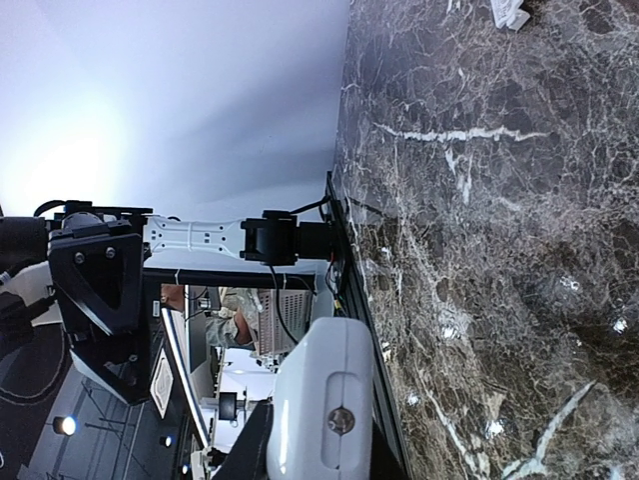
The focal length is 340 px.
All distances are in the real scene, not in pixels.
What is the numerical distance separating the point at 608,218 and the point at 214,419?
12.467 ft

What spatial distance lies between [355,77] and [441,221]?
34.8 cm

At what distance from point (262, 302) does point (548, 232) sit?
2.857 feet

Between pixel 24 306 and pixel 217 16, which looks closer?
pixel 24 306

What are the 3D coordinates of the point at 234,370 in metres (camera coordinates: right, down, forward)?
(-0.900, 1.534, 3.790)

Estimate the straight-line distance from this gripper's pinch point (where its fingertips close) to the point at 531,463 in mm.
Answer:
102

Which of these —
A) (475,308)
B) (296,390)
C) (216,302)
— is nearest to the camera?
(296,390)

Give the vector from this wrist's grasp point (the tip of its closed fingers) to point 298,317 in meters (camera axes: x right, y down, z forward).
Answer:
(-0.037, 0.179, 0.919)

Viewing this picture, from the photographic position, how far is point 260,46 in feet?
1.876

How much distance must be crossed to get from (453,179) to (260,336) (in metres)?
0.911

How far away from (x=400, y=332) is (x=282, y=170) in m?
0.515

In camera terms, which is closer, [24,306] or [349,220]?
[24,306]

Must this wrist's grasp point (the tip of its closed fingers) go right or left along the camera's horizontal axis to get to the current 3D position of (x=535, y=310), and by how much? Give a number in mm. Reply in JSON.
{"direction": "right", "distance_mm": 93}

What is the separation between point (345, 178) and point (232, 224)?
0.197 m

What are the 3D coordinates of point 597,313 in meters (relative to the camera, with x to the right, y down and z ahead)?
(0.097, 0.025, 0.086)

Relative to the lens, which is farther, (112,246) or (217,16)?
(217,16)

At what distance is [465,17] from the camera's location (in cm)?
16.4

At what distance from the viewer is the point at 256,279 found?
861 millimetres

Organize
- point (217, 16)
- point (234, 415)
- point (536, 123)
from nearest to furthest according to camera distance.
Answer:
point (536, 123) → point (217, 16) → point (234, 415)

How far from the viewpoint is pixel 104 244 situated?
0.639ft

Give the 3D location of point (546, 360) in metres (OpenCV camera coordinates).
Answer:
(0.094, 0.048, 0.108)

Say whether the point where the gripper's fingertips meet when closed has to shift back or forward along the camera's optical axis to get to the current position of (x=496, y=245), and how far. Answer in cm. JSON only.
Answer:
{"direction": "forward", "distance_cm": 5.7}

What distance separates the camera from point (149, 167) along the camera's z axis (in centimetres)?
69.5

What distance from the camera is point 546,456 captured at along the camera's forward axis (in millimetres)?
95

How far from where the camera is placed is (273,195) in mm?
748

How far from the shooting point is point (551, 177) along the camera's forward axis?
0.112m

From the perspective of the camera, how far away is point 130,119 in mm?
631
